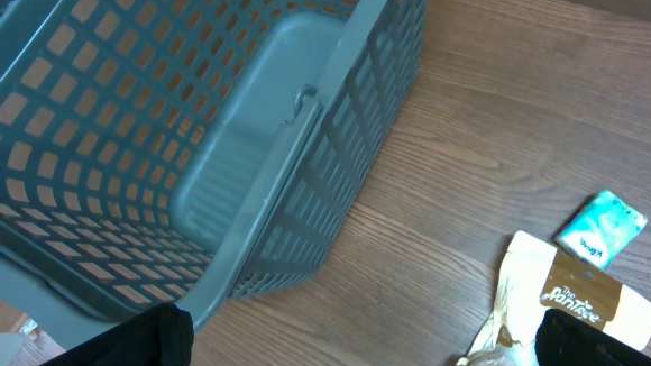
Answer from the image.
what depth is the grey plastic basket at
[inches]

18.6 inches

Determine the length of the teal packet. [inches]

2.9 inches

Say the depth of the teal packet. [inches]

14.8 inches

